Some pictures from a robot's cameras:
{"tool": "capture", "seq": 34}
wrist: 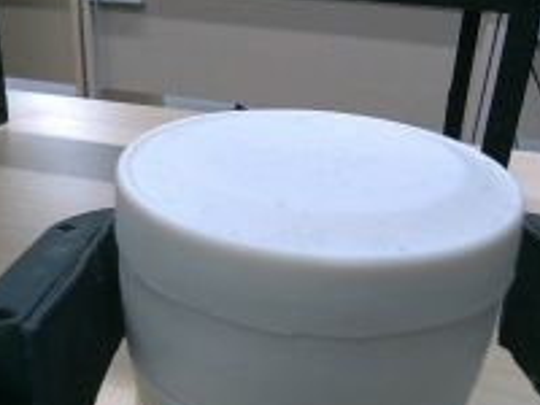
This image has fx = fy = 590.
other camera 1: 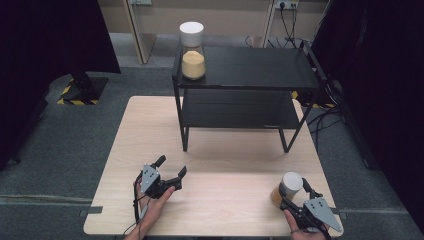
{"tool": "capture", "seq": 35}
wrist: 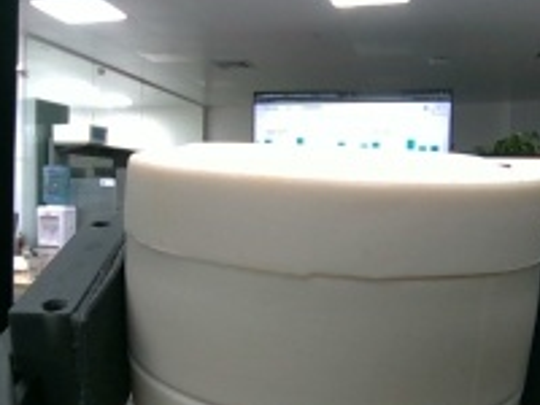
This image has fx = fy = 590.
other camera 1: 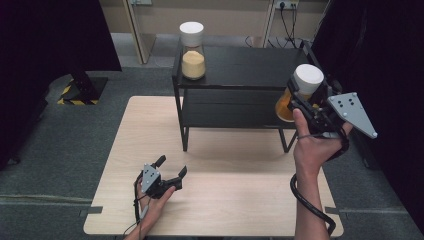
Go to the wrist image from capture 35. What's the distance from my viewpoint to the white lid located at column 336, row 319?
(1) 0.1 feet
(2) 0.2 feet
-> 2
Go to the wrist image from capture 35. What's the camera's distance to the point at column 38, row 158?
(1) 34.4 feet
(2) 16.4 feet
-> 2
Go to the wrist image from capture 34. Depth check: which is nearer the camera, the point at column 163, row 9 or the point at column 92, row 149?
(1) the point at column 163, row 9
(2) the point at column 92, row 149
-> 2
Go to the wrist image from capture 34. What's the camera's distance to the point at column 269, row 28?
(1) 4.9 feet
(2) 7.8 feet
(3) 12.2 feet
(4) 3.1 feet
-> 1
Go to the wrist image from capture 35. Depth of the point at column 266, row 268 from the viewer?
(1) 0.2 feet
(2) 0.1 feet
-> 1
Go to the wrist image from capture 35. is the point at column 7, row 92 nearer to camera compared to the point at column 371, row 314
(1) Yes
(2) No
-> 2
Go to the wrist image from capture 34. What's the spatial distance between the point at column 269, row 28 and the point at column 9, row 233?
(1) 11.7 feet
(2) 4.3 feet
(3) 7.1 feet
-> 2
